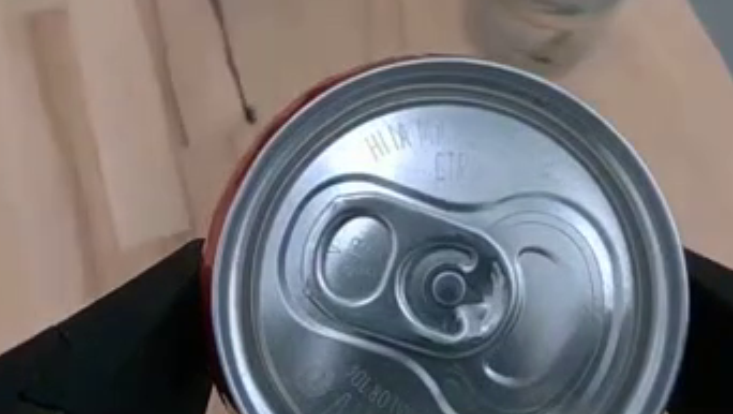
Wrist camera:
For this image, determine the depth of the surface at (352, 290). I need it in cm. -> ~8.2 centimeters
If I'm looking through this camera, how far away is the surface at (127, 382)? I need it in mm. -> ~72 millimeters
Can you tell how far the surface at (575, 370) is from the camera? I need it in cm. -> ~8.2 centimeters
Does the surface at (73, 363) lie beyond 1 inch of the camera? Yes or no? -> Yes
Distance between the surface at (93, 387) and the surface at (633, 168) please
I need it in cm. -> ~6.4 centimeters
